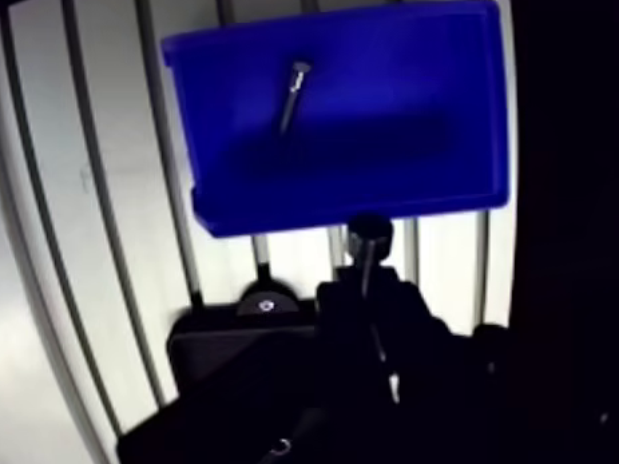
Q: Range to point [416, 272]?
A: approximately 34.8cm
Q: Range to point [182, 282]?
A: approximately 34.7cm
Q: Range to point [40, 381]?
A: approximately 37.2cm
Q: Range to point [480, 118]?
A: approximately 25.4cm
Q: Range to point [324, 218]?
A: approximately 26.4cm
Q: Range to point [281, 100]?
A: approximately 29.8cm
